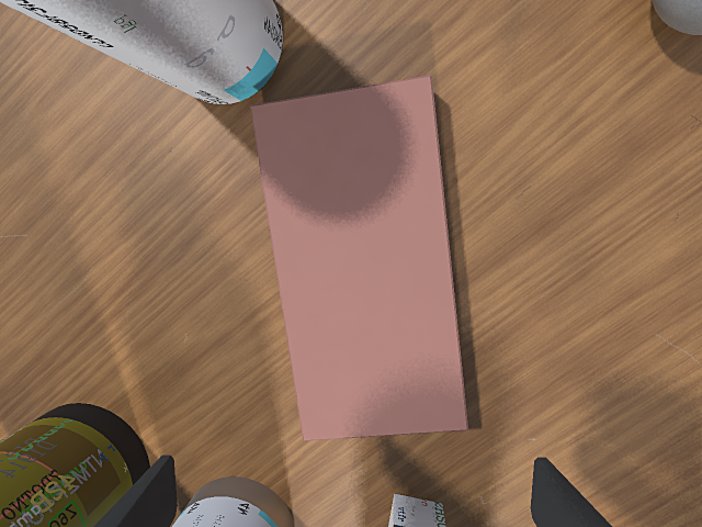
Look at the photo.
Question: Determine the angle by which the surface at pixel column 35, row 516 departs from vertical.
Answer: around 0°

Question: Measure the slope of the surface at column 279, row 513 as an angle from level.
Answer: around 90°

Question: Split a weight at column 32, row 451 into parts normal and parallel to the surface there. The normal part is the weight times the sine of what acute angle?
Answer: around 0°

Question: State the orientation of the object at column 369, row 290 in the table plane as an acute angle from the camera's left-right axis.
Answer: around 82°

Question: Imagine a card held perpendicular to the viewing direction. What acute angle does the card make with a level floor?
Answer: around 11°

